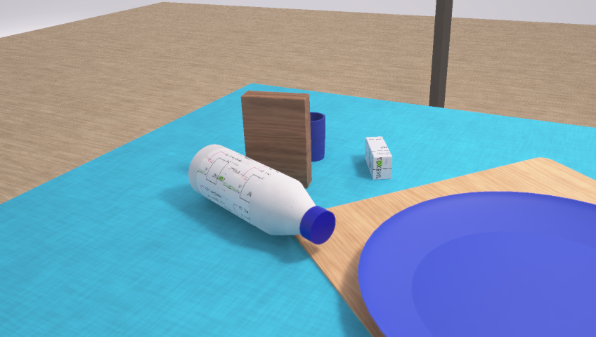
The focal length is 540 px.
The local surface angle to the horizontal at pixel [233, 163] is 14 degrees.
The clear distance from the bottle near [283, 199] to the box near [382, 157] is 0.115 m.
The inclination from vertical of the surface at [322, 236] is 0 degrees.
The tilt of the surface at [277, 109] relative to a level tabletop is 90 degrees.
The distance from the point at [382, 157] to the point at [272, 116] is 0.128 m.
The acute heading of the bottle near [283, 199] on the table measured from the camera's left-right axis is 48 degrees.
